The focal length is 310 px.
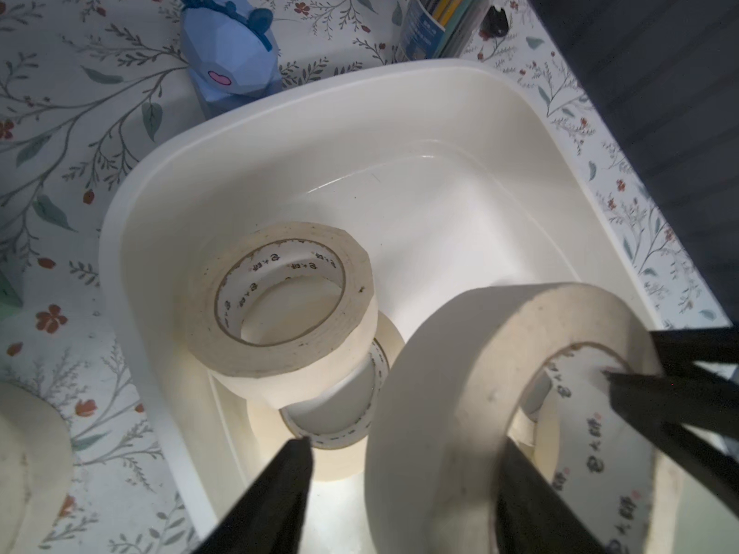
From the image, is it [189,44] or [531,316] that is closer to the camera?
[531,316]

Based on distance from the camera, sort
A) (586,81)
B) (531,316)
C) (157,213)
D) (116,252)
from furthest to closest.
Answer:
(586,81), (157,213), (116,252), (531,316)

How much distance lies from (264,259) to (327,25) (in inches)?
9.65

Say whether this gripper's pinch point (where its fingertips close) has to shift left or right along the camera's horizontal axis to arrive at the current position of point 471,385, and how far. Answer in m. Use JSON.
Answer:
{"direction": "right", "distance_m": 0.019}

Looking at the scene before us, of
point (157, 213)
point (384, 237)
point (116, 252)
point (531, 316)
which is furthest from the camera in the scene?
point (384, 237)

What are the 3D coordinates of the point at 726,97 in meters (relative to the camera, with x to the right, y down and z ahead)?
(0.424, -0.200, 0.333)

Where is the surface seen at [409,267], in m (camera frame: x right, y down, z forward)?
(0.039, -0.009, 0.289)

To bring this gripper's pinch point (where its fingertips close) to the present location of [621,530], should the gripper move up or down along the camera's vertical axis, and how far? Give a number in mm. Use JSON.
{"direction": "down", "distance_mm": 40}

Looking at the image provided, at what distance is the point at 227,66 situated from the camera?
20.0 cm

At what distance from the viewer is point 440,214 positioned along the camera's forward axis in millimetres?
307

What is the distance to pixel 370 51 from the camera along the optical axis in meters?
0.327

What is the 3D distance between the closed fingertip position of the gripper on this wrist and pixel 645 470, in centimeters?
10.2

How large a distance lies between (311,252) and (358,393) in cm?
11.5

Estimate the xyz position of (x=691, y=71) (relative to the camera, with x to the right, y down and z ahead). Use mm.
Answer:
(396, -237, 349)

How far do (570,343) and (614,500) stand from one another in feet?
0.251

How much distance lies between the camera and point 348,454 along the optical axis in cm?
21.7

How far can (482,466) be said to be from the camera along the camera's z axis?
77 millimetres

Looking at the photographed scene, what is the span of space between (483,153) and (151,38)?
12.60 inches

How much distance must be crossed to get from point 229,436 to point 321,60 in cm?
32.1

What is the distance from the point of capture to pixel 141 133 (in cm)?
26.0

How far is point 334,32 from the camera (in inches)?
12.58

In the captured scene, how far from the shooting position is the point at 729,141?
34.8 cm

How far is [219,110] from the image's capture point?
0.232 meters

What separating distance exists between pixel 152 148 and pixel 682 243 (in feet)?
2.197

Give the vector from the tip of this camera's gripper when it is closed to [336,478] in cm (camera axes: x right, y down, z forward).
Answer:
(-2.9, 7.8, 11.9)

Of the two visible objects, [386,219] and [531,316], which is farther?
[386,219]

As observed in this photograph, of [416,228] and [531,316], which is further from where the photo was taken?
[416,228]
